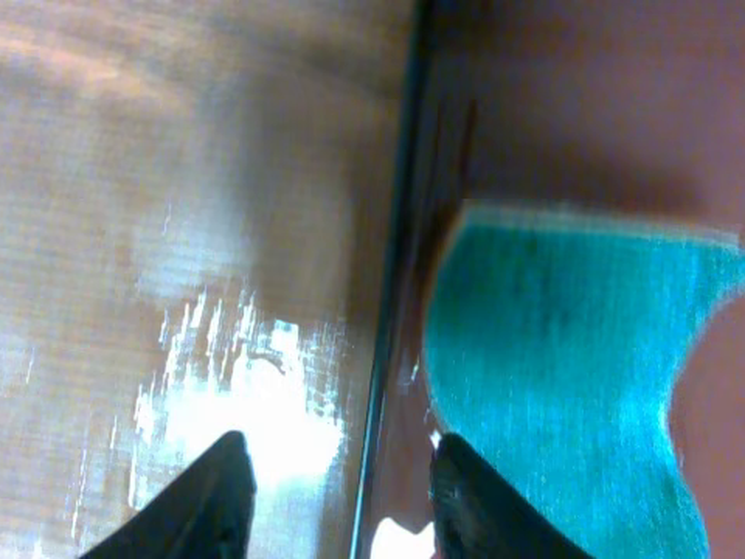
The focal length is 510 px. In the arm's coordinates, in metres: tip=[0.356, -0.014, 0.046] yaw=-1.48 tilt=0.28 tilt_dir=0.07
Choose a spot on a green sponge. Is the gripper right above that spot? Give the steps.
Green sponge: at (575, 300)
Going straight down, the gripper lands at: (338, 358)
Offset right in the image ≈ 0.048 m
Offset up in the image ≈ 0.028 m
Image right, in the arm's axes = (cos(yaw), sin(yaw)) = (cos(-1.48), sin(-1.48)) = (0.091, -0.996)
Image up, in the arm's axes = (-sin(yaw), cos(yaw)) = (0.996, 0.091)
Move = offset right × image right + offset up × image up = 0.048 × (0.091, -0.996) + 0.028 × (0.996, 0.091) = (0.032, -0.045) m
Goal = tip + move = (0.356, -0.014) + (0.032, -0.045) = (0.388, -0.059) m
Length of the move = √(0.032² + (-0.045)²) = 0.055 m
Lined up (within 0.02 m)? 0.055 ≥ 0.02, so no
